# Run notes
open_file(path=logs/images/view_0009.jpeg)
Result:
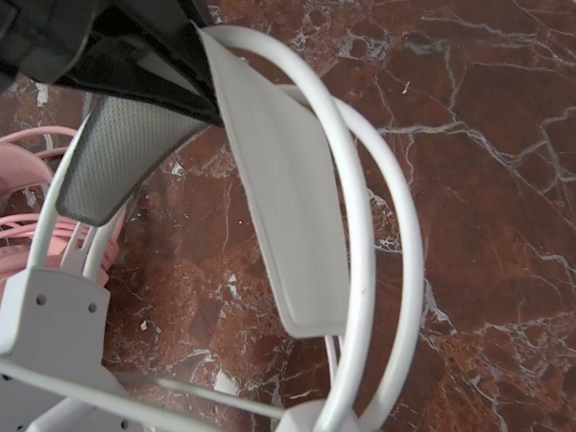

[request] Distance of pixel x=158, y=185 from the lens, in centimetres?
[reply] 35.9 centimeters.
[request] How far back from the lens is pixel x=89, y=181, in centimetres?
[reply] 19.2 centimeters.
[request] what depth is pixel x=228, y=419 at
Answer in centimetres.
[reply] 27.3 centimeters.
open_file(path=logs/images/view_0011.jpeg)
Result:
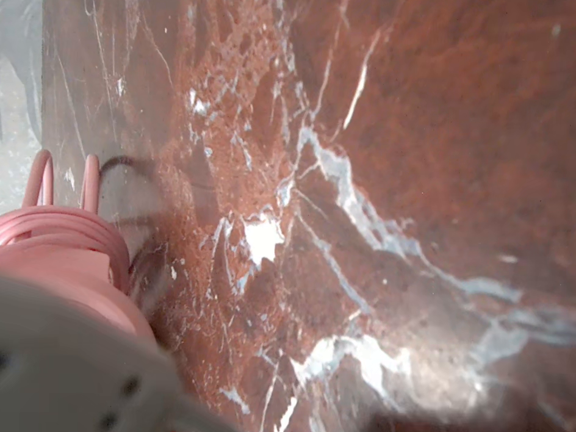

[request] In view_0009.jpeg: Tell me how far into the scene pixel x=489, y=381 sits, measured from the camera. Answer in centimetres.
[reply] 24.5 centimeters.
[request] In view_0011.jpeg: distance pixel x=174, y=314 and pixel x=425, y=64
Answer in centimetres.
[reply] 15.3 centimeters.
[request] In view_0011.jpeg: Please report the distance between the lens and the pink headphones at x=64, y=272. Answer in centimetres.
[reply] 19.3 centimeters.
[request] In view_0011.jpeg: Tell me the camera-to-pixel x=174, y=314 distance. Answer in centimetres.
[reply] 19.1 centimeters.
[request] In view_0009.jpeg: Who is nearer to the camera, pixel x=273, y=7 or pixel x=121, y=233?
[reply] Pixel x=121, y=233.
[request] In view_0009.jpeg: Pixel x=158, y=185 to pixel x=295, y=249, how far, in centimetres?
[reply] 26.3 centimeters.
